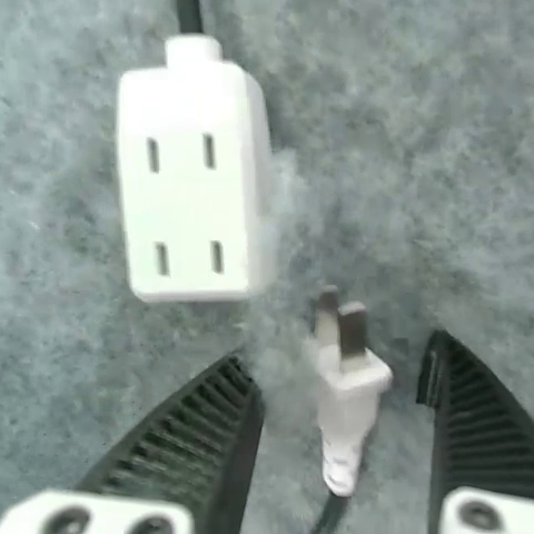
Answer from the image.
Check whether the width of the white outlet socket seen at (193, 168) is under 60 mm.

Yes.

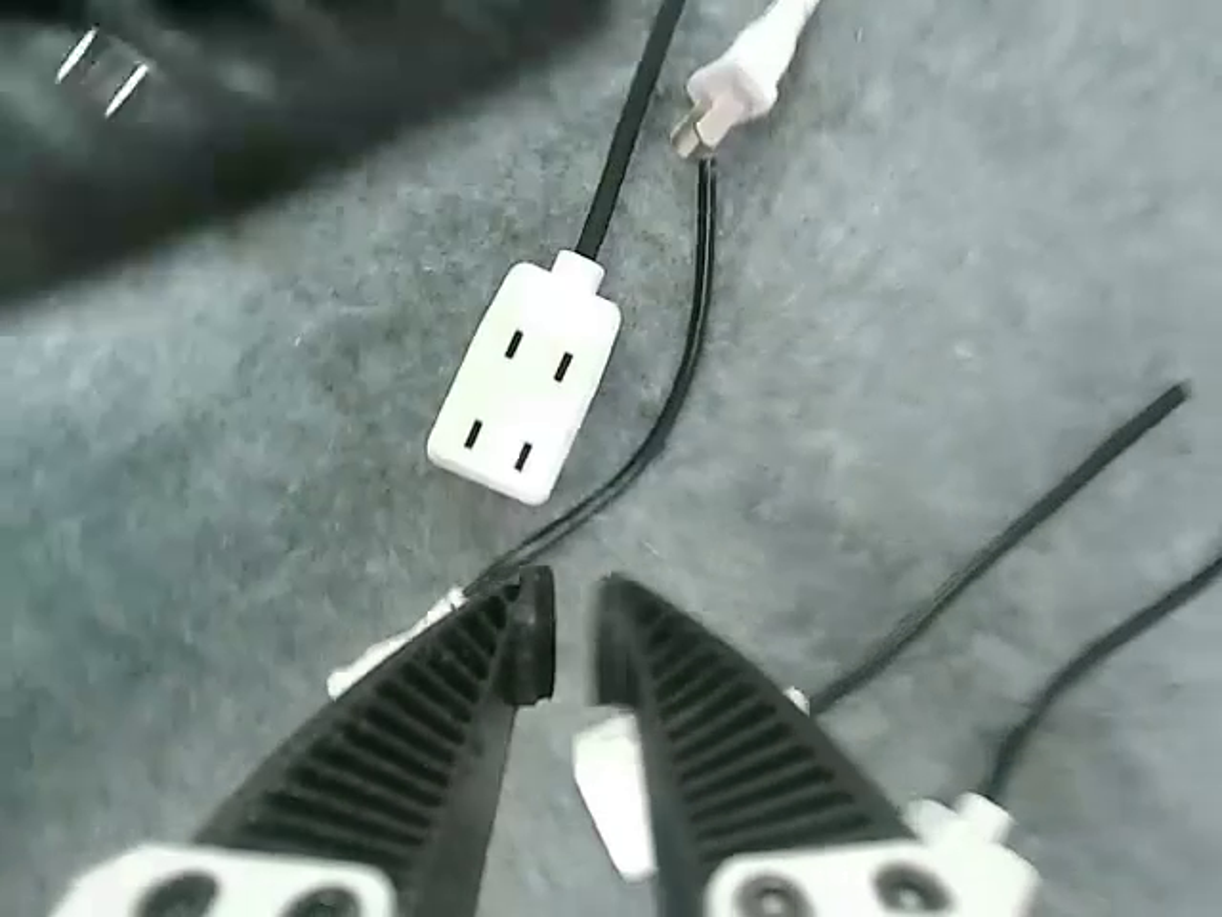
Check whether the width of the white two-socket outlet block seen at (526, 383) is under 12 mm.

No.

